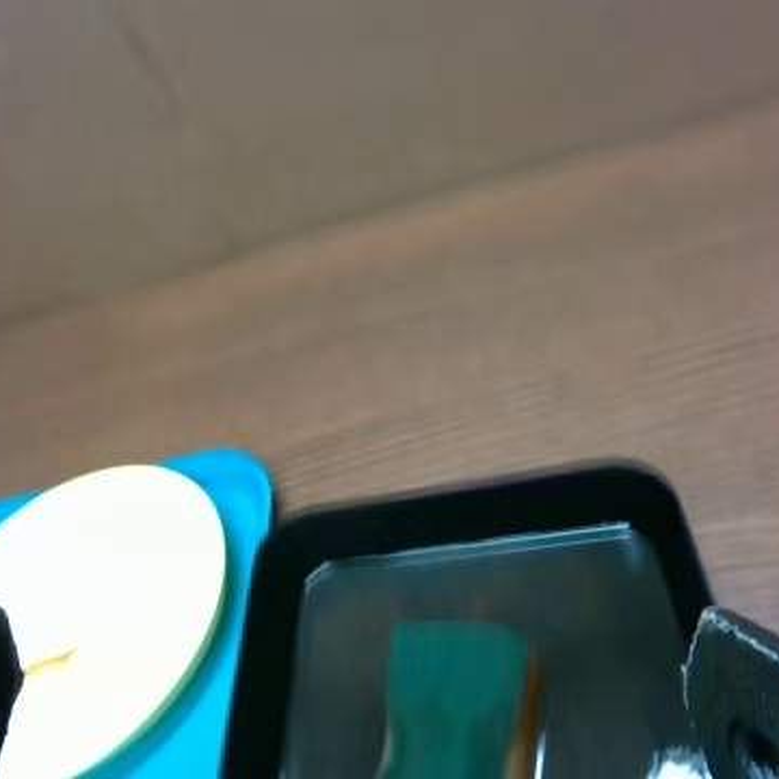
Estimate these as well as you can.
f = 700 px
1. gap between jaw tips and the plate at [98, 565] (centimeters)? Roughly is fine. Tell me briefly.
Something like 35 cm.
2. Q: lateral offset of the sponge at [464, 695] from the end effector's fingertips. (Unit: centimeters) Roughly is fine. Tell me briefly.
Approximately 4 cm to the right.
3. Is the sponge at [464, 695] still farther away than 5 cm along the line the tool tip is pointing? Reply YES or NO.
YES
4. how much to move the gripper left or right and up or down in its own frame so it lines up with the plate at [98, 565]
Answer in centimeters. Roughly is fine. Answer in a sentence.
Move the gripper 15 cm to the left and 19 cm down.
